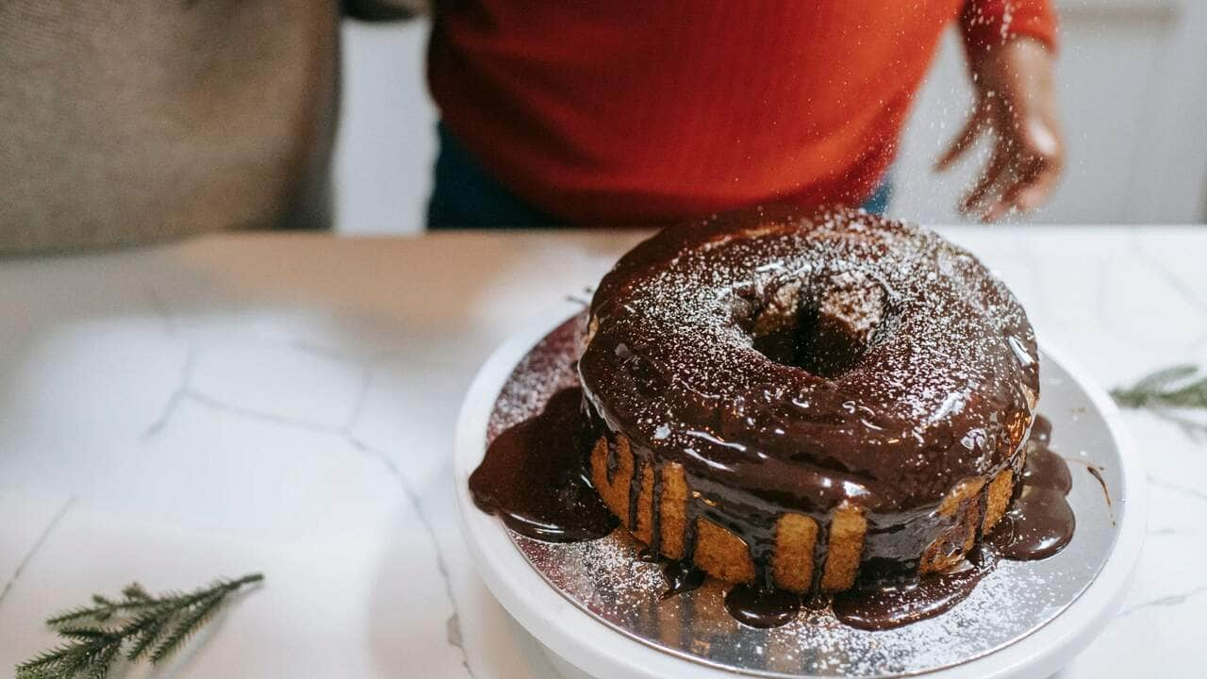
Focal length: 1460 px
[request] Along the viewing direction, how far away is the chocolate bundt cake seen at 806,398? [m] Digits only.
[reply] 0.709
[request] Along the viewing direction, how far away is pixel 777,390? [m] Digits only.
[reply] 0.714
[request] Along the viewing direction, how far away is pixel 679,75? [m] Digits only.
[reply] 0.938
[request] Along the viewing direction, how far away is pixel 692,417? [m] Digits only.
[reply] 0.709
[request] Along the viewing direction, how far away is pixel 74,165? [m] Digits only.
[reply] 1.003
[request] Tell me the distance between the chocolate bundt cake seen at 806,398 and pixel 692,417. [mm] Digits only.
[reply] 56
